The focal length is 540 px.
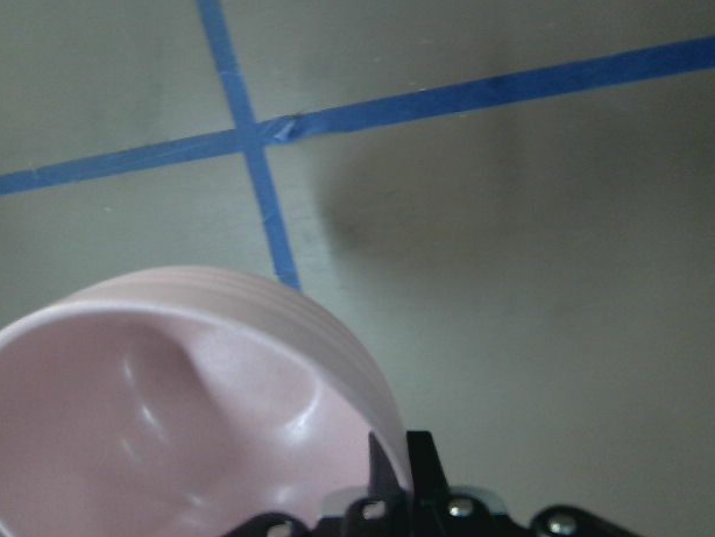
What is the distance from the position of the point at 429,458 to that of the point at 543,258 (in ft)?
0.34

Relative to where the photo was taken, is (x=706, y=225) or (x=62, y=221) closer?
(x=706, y=225)

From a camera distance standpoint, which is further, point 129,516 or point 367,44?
point 367,44

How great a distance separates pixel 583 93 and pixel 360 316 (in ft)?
0.42

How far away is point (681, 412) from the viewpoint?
223mm

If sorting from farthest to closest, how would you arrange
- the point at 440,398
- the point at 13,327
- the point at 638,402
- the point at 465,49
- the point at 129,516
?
the point at 440,398 > the point at 638,402 > the point at 465,49 > the point at 129,516 > the point at 13,327

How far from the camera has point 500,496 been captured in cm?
26.7

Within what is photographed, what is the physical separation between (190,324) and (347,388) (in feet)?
0.25

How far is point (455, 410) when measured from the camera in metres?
0.25

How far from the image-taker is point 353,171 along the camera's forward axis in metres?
0.22

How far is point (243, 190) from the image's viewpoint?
23.5 cm

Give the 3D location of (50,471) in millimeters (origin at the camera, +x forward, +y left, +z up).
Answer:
(152, 87, -57)

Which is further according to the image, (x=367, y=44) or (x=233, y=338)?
(x=367, y=44)

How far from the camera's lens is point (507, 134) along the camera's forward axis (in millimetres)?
197

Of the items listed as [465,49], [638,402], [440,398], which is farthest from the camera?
[440,398]

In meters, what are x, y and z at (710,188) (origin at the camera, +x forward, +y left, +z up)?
(0.186, -0.122, 0.028)

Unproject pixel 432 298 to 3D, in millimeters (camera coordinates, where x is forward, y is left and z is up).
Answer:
(232, -32, -13)

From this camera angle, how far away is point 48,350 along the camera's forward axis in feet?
0.49

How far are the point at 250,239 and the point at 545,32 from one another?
0.14 metres

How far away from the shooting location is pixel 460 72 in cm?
19.3

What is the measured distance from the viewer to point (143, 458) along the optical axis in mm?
172

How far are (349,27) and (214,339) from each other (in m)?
0.12

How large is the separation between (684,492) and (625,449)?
0.111 feet
